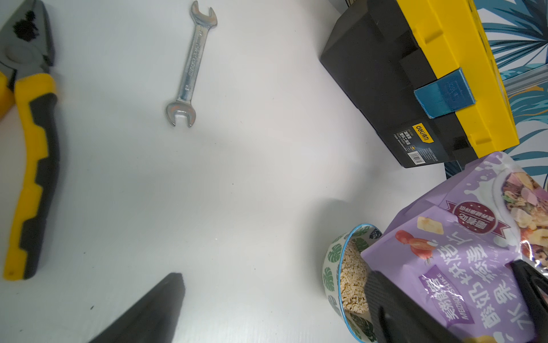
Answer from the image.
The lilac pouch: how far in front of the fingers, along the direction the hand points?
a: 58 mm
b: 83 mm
b
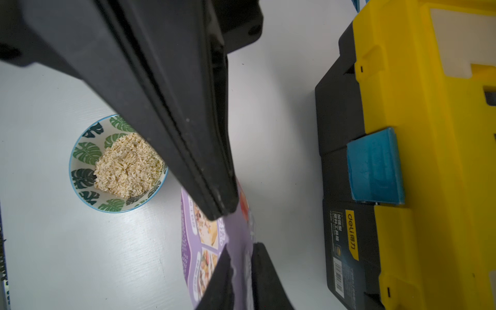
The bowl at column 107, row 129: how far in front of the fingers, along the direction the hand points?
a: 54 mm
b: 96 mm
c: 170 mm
c
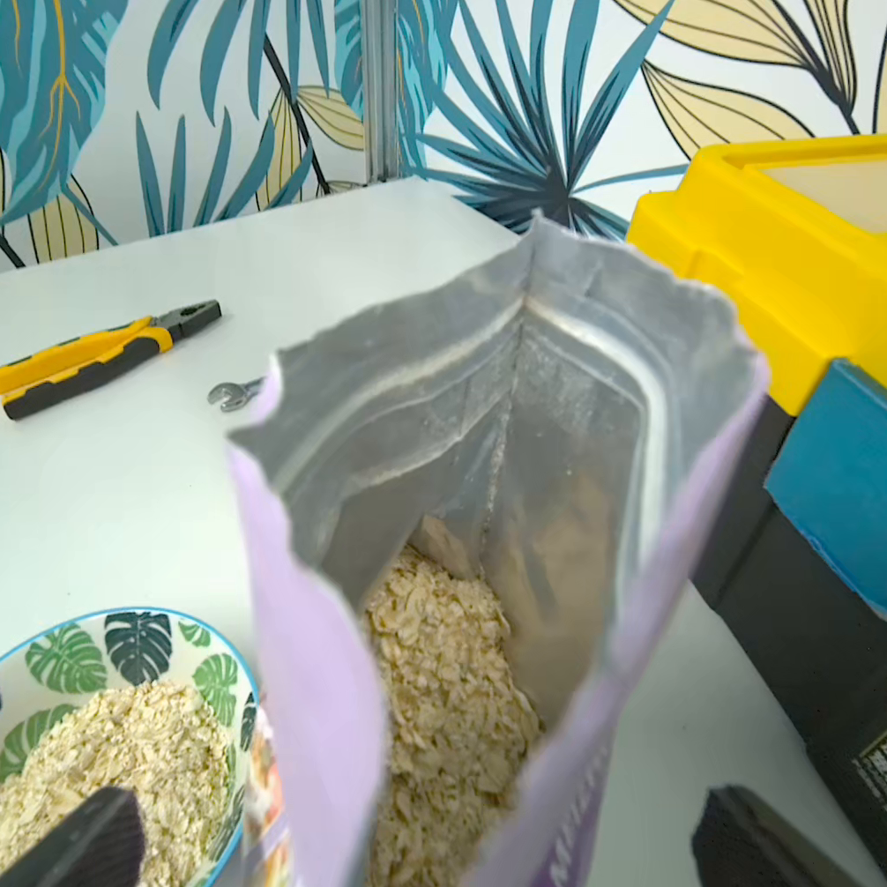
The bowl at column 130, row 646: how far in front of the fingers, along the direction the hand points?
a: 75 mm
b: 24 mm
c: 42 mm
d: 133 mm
d
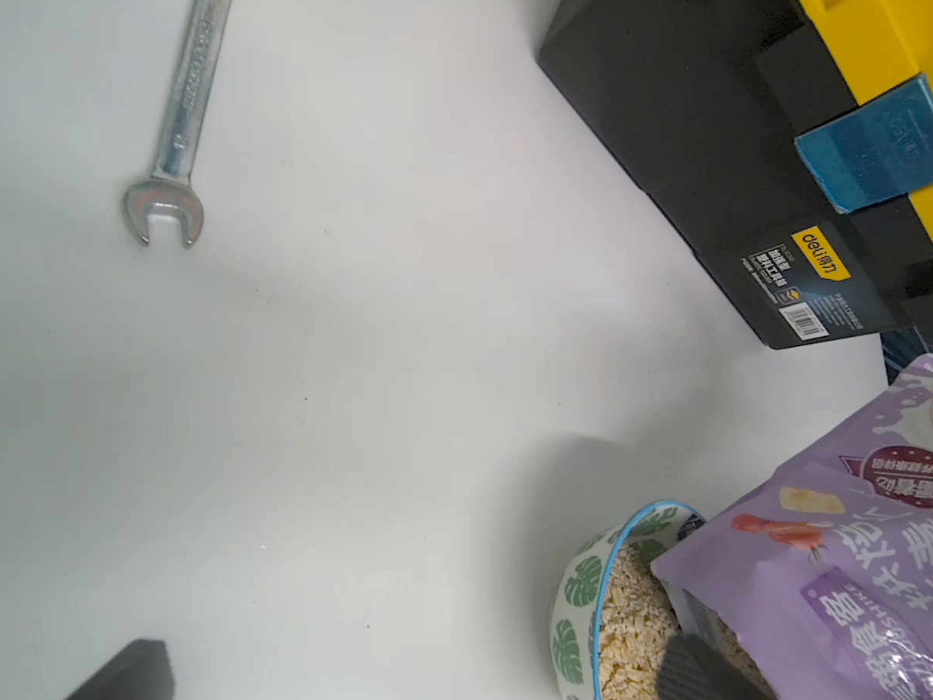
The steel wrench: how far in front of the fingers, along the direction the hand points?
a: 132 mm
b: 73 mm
a
